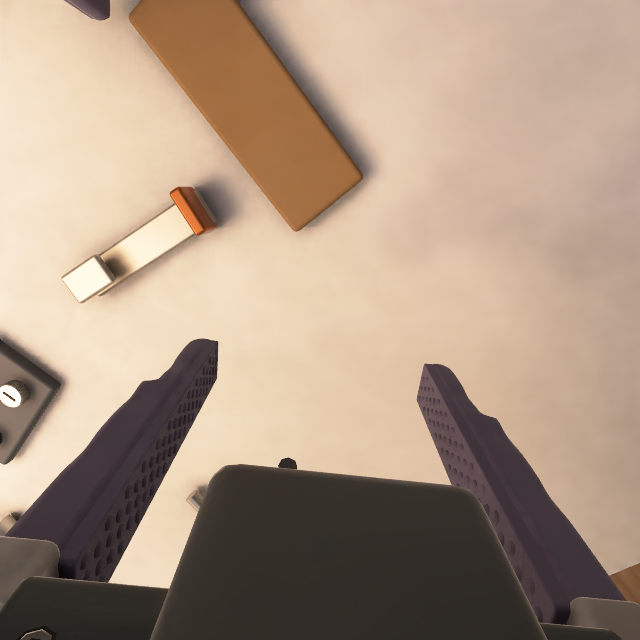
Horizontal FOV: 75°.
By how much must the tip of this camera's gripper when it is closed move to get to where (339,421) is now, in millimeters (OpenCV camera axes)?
(14, 49, 120)

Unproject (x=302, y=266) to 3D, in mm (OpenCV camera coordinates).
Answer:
(-11, -33, 257)

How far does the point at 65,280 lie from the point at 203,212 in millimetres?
97

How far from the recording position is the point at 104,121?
0.244 metres

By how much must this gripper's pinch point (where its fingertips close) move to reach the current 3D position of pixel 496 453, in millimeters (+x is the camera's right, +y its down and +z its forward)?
(47, 15, -57)

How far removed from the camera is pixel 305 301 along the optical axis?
264 mm

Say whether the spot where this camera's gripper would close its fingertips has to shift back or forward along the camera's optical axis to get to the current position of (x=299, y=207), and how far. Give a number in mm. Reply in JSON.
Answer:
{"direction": "forward", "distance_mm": 68}

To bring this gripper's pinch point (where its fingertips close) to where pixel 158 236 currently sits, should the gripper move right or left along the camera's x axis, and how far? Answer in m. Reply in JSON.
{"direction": "left", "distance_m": 0.098}

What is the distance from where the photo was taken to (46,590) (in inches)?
2.11

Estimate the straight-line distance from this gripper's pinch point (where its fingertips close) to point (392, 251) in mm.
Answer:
110

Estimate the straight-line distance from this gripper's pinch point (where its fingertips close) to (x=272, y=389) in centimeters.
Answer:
12.6

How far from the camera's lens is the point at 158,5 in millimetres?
212

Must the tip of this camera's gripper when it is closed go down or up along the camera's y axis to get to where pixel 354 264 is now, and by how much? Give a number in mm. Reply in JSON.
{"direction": "up", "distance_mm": 54}

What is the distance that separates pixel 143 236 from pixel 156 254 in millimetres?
13

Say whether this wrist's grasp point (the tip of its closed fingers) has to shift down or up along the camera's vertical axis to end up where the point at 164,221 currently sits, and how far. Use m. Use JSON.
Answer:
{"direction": "up", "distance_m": 0.079}

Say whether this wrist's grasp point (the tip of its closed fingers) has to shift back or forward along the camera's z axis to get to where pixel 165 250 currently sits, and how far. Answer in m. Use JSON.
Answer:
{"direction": "forward", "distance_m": 0.088}

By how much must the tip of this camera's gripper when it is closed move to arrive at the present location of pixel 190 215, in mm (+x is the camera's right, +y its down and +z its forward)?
(-72, -78, 65)

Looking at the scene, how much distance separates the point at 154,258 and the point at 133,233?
0.74 inches

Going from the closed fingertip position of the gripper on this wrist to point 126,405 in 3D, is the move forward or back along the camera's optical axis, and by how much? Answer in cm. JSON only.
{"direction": "back", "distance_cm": 5.4}

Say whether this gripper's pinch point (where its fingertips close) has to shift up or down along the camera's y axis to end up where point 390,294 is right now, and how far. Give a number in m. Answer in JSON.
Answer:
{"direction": "up", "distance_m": 0.036}
